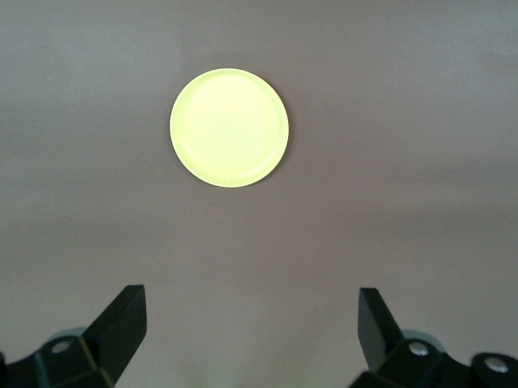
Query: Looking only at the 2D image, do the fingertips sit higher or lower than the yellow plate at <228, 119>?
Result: lower
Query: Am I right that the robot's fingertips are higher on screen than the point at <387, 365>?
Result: yes
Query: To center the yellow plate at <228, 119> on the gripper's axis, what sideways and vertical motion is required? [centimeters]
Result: left by 6.7 cm, up by 8.4 cm
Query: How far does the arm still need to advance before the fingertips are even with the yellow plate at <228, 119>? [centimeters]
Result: 42.3 cm
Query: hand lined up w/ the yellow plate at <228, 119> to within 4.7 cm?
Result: no
